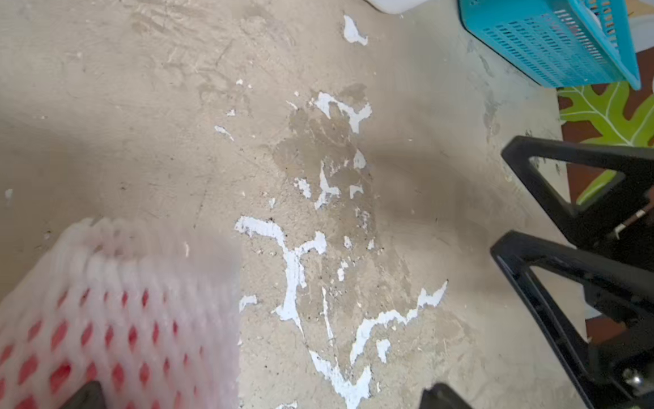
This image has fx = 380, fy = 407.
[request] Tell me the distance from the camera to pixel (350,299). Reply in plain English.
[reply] 266 mm or so.
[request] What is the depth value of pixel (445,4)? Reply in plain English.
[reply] I'd say 439 mm.
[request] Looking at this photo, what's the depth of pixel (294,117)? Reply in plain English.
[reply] Close to 246 mm.
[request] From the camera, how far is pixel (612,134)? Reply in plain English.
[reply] Estimated at 725 mm.
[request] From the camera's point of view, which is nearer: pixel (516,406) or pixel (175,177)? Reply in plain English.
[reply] Closer: pixel (175,177)
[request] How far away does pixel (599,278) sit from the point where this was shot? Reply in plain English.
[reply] Around 173 mm.
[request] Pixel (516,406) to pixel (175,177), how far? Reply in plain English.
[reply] ~425 mm
